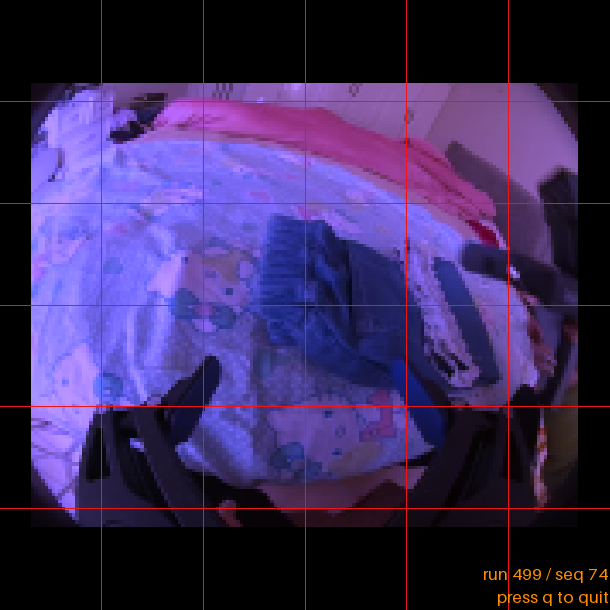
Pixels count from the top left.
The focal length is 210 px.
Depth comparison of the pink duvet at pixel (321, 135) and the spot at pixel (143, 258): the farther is the pink duvet at pixel (321, 135).
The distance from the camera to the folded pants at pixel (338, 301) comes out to 0.136m.
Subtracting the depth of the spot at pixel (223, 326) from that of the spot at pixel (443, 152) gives 1.311m.
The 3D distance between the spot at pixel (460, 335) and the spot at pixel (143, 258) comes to 0.370m.
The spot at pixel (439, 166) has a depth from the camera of 0.860m.
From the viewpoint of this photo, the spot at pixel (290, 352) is 0.155m away.
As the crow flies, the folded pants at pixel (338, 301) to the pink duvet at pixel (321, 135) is 0.717m.
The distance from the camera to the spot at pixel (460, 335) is 0.217m.
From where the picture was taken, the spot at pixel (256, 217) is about 0.252m away.
